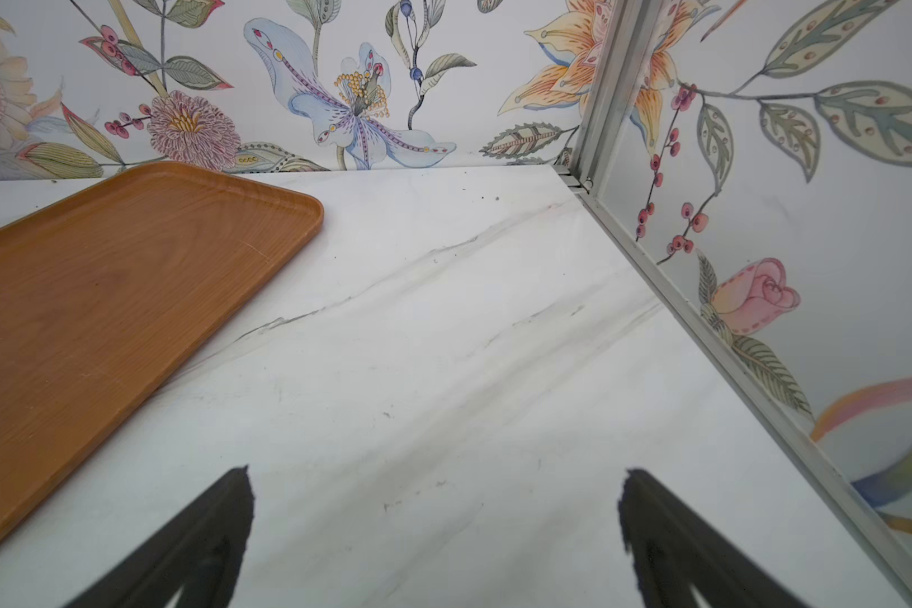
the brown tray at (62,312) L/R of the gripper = left
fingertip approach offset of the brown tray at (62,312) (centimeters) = 15.6
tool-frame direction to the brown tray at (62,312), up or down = down
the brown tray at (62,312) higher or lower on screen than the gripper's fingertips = higher
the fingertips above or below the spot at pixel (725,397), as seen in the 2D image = below
